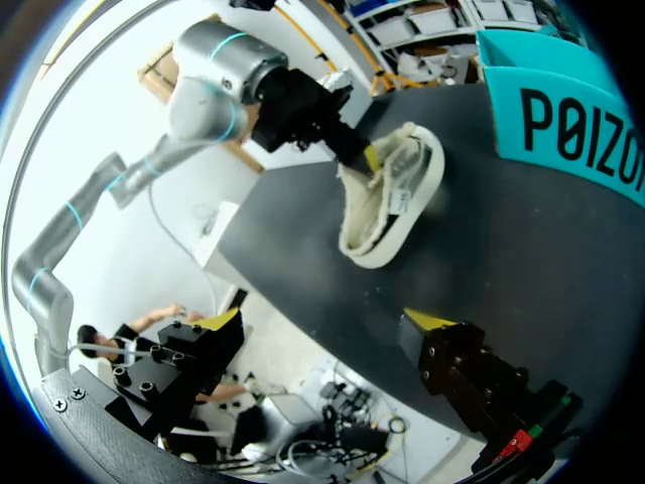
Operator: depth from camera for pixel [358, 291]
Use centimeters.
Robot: 29.2 cm.
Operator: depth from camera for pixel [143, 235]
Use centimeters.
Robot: 114.7 cm.
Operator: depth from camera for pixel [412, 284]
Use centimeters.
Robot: 24.7 cm.
